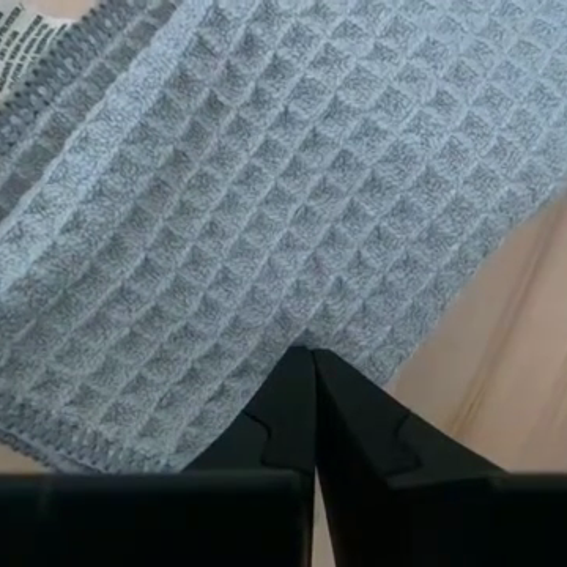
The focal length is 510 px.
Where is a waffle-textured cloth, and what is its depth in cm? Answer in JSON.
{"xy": [252, 174], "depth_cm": 10.2}
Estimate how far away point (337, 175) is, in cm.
10.4
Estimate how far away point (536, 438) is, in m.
0.098
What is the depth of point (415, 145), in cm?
10.7
